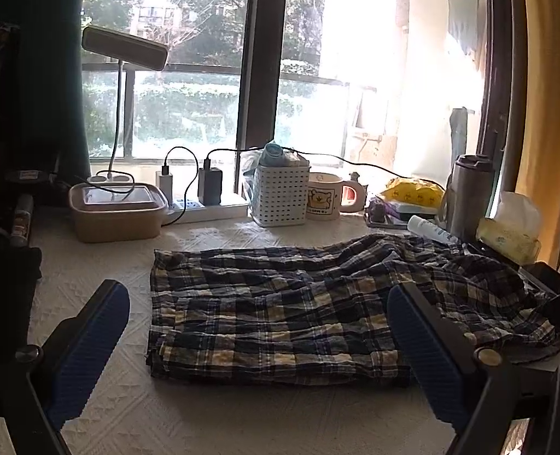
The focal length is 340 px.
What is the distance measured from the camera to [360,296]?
1.056 ft

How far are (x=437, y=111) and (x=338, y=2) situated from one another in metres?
0.943

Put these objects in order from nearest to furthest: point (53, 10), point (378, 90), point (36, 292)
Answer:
point (36, 292), point (53, 10), point (378, 90)

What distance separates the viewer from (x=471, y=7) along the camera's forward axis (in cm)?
134.1

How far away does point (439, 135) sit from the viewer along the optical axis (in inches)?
79.82

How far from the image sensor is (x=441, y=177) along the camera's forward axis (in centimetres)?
210.3

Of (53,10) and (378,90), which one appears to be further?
(378,90)

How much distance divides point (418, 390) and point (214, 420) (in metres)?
0.189

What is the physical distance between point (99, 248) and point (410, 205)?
602 mm

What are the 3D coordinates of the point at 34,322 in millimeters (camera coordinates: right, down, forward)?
(-262, 113, 283)

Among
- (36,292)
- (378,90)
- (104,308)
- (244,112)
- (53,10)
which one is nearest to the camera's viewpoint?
(104,308)

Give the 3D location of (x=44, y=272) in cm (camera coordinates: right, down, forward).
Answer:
(-31.8, 7.0, 37.3)

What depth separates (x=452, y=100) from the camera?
176.0 cm

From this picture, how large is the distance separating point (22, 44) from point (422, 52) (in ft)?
7.003

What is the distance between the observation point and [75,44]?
0.418 meters

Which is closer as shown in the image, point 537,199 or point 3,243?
point 3,243

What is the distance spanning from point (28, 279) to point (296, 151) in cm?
51.4

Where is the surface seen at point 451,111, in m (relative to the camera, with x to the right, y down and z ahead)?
(1.113, -0.706, 1.860)

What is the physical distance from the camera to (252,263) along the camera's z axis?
468mm

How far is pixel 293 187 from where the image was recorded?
622 mm

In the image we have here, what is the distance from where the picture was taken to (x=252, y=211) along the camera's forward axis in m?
0.657

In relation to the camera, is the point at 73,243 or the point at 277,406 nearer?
the point at 277,406

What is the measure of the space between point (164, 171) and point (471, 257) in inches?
21.20
